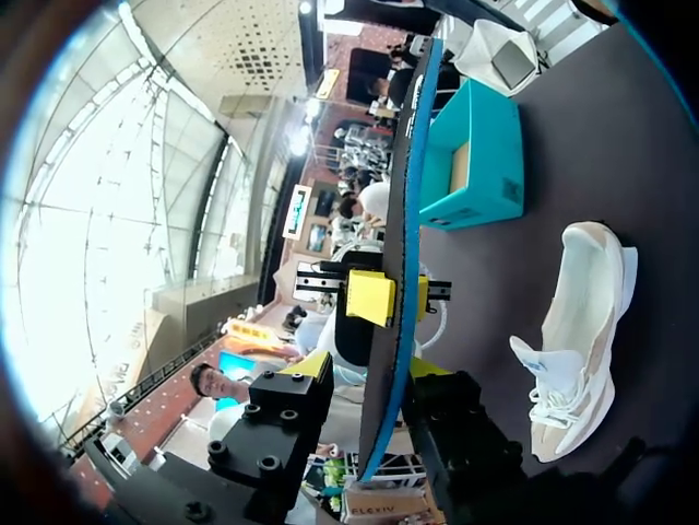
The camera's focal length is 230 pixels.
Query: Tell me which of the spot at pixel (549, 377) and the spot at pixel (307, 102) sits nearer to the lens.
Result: The spot at pixel (549, 377).
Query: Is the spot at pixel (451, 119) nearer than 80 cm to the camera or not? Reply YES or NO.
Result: YES.
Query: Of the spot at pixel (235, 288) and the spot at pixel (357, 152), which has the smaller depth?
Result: The spot at pixel (357, 152).
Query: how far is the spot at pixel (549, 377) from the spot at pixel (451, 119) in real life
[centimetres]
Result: About 64 cm.
